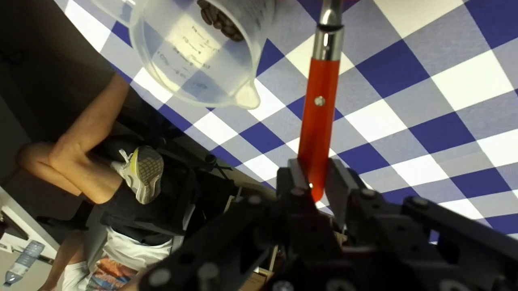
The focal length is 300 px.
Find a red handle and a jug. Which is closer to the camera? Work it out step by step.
Red handle: at (322, 82), depth ≈ 14.6 cm
Jug: at (202, 78), depth ≈ 21.0 cm
Compare the depths: 14.6 < 21.0
Closer to the camera: red handle
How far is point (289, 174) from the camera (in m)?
0.152
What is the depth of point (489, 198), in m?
0.334
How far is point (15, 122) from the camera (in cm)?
212.3
